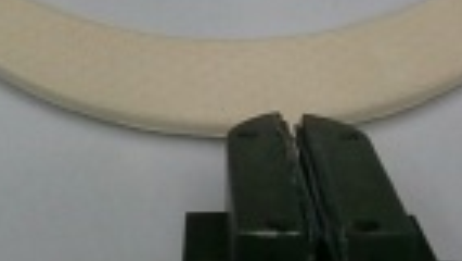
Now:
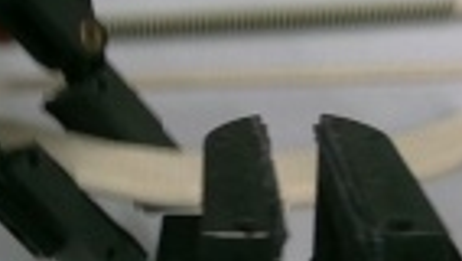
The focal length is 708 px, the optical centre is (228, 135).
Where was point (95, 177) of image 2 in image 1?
moved
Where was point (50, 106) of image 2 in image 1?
moved
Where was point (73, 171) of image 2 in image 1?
moved
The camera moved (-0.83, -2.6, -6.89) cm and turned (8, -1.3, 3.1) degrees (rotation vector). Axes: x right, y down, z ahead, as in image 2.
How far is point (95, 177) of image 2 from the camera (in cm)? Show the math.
Same point in image 1: it moved, so can't triangulate
Estimated depth ≈ 15.6 cm
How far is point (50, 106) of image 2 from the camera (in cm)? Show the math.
Same point in image 1: it moved, so can't triangulate
Estimated depth ≈ 16.8 cm
